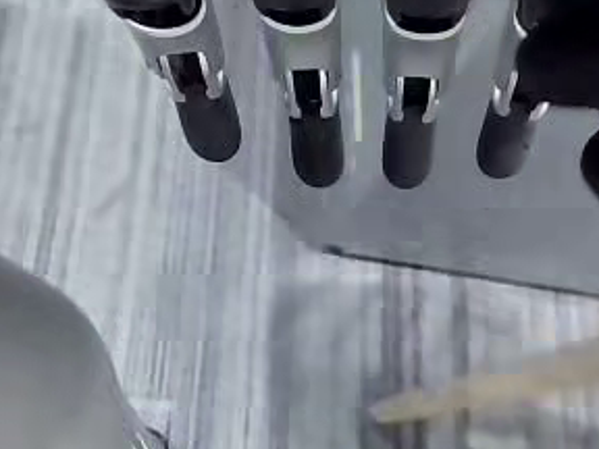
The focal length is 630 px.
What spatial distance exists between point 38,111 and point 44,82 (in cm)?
3.2

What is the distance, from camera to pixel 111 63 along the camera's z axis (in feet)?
2.291

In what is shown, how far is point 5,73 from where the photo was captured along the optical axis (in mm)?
674

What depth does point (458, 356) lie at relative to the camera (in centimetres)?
67.0

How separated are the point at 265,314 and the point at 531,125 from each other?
20.23 inches

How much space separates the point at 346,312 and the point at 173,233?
0.607 ft

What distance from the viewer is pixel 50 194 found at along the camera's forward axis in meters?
0.639

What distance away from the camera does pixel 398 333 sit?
0.663 metres

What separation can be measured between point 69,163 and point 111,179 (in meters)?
0.038

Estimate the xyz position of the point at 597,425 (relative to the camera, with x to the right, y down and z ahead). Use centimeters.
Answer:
(34.8, 23.7, 67.5)

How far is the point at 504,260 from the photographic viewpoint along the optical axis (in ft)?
2.320

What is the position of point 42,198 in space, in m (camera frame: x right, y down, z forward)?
(-0.224, -0.021, 0.637)

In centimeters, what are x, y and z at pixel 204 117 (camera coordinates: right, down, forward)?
(-2.2, -2.6, 16.8)

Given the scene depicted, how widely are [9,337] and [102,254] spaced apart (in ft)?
1.399

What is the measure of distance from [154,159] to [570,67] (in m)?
0.633

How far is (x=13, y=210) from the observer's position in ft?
2.060

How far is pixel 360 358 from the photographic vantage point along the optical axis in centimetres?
64.4

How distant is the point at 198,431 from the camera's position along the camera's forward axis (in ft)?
1.933

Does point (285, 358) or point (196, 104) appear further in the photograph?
point (285, 358)

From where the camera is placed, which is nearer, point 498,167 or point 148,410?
point 498,167
